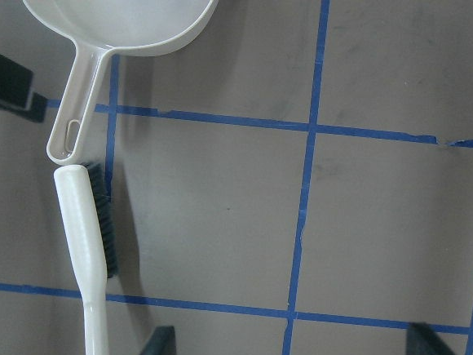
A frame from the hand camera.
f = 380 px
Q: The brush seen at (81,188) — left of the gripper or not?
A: Yes
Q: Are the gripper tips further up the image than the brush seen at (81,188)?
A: No.
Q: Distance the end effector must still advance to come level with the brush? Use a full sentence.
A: Looking down the gripper's axis, the fingertips are behind the brush by 25.8 centimeters.
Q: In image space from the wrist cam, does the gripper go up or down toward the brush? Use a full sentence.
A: To aim directly at the brush, the end effector must shift, in its own camera frame, up.
